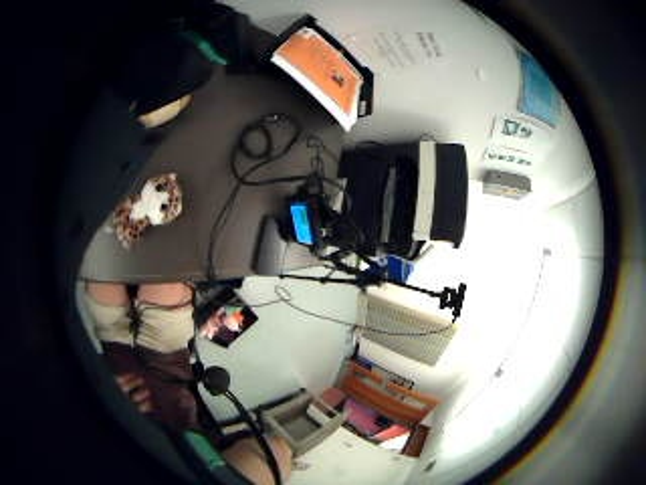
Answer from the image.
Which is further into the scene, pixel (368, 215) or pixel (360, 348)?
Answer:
pixel (360, 348)
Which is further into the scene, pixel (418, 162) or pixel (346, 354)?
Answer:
pixel (346, 354)
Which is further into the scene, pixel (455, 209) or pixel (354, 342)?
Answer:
pixel (354, 342)
